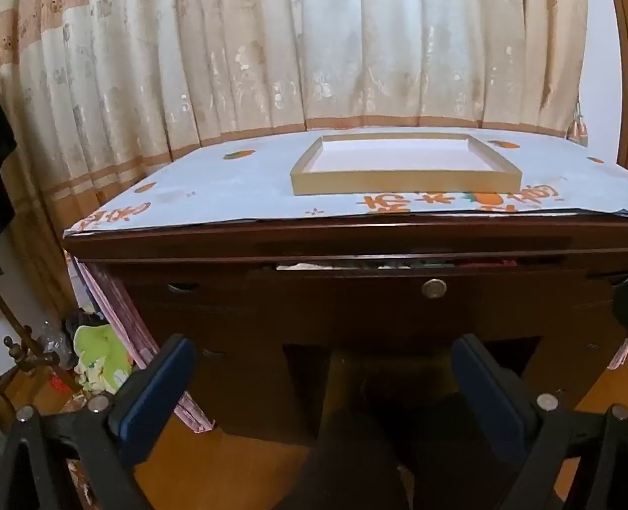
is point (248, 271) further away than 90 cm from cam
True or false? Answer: false
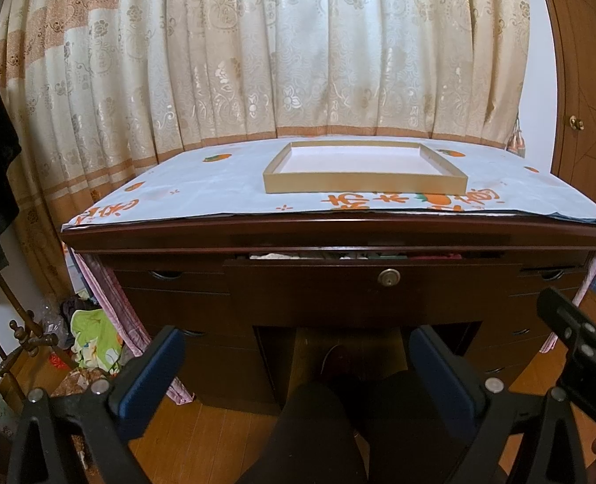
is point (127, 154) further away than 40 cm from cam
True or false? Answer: true
